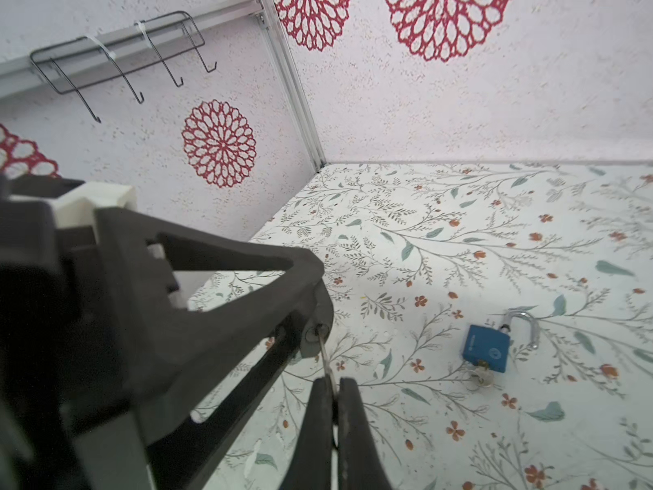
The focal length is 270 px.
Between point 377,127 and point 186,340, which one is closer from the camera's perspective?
point 186,340

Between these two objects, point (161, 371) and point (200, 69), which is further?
point (200, 69)

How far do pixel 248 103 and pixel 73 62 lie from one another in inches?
12.23

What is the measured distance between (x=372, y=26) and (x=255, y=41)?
0.900ft

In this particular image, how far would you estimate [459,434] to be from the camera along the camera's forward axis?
0.240 m

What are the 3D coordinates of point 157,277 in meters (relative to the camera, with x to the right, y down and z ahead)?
(-0.044, 0.008, 0.074)

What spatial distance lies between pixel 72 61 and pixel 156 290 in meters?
0.515

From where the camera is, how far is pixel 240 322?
0.247 feet

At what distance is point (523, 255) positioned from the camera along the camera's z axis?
1.122 feet

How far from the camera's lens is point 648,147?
39.8cm

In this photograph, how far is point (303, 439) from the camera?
6.8 centimetres

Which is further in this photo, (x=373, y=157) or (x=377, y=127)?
(x=373, y=157)

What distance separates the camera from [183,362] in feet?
0.188

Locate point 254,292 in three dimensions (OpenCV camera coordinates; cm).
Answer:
(-2.3, 1.4, 9.0)

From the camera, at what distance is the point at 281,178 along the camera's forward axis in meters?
0.747

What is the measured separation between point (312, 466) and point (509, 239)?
1.314ft

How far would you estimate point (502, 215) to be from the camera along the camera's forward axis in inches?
15.86
